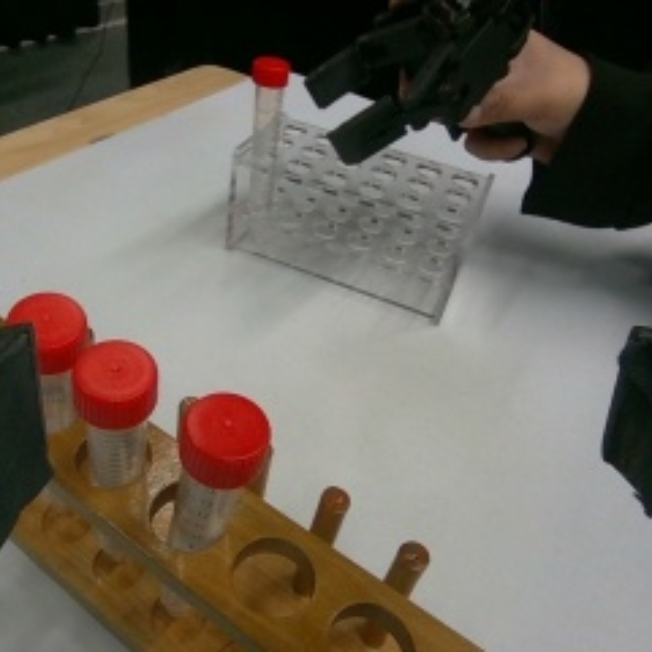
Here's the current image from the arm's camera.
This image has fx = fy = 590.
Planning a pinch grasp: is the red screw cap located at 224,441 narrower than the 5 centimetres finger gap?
Yes
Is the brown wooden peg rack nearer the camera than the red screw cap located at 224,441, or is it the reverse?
That's the red screw cap.
